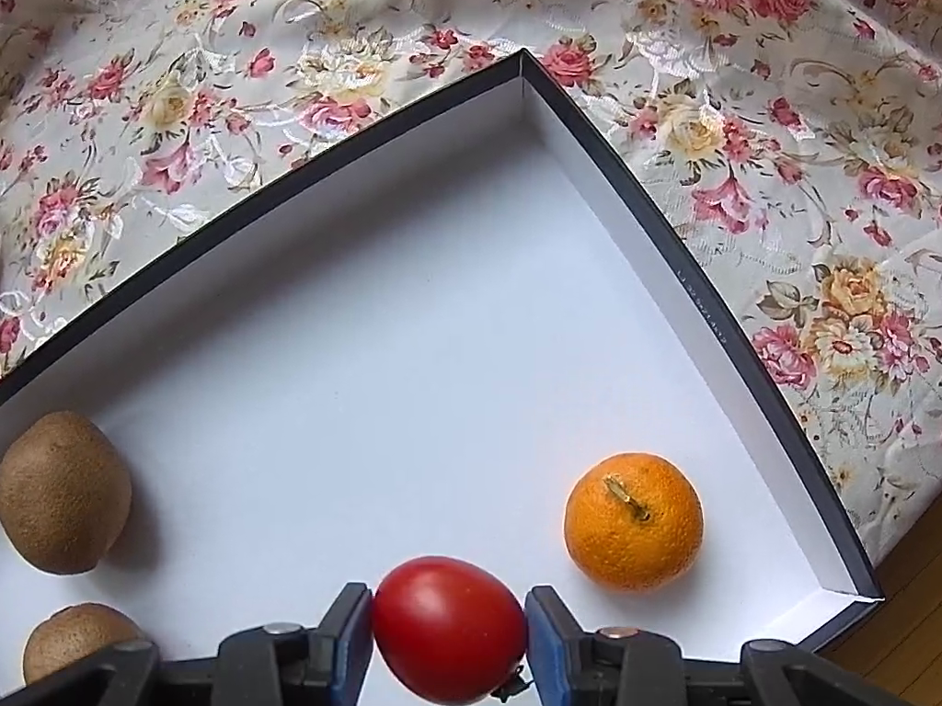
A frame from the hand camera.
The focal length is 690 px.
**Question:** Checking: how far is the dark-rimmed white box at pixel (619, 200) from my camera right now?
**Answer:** About 21.1 centimetres

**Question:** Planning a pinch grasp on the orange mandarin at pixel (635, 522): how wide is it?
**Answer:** About 4.2 centimetres

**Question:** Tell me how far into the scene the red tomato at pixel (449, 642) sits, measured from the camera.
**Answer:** About 12.1 centimetres

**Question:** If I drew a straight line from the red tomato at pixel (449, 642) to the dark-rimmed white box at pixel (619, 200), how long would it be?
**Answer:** About 15.6 centimetres

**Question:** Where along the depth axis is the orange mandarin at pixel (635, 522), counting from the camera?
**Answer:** About 19.0 centimetres

